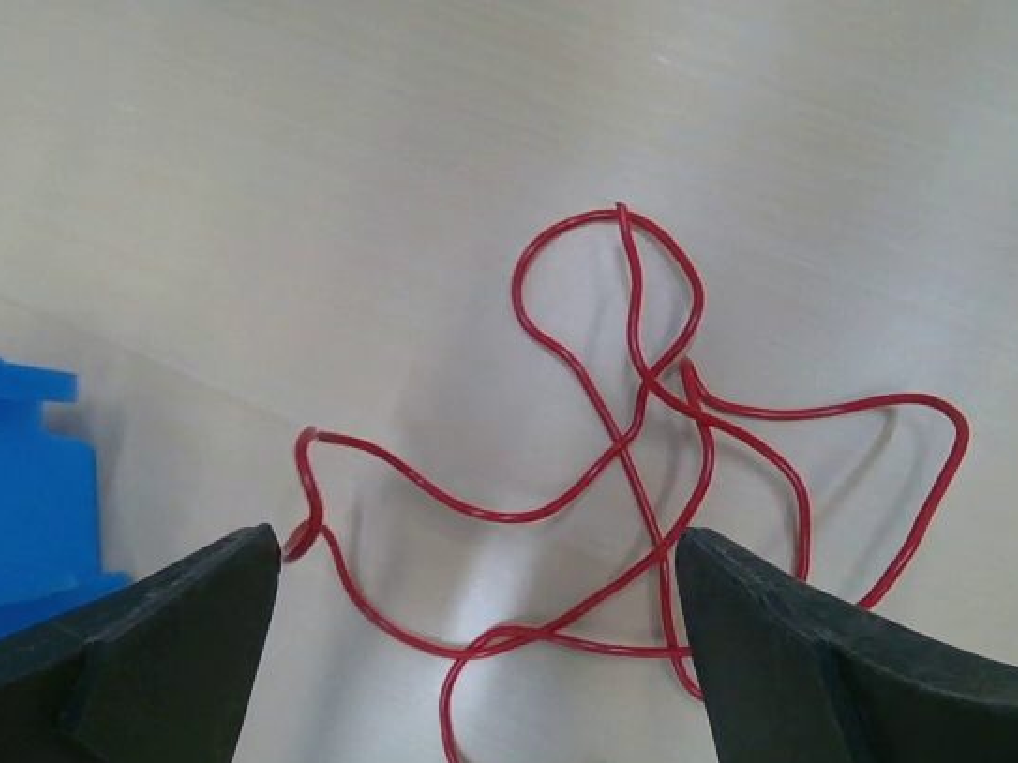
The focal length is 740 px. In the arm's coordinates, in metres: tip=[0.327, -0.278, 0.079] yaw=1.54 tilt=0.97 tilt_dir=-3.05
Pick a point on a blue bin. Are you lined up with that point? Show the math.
Blue bin: pixel (0, 553)
Spot straight below the gripper: (519, 531)
Gap right in the picture ≈ -0.123 m
Gap up in the picture ≈ -0.004 m
Picture right, in the arm's axes = (cos(yaw), sin(yaw)) = (cos(1.54), sin(1.54)) = (0.031, 1.000)
Picture up, in the arm's axes = (-sin(yaw), cos(yaw)) = (-1.000, 0.031)
Move = gap right × picture right + gap up × picture up = -0.123 × (0.031, 1.000) + (-0.004) × (-1.000, 0.031) = (0.000, -0.123) m
New position = tip + move = (0.327, -0.278) + (0.000, -0.123) = (0.327, -0.401) m
Length of the move = √(0.000² + (-0.123)²) = 0.123 m
Lined up (within 0.02 m)? 0.123 ≥ 0.02, so no
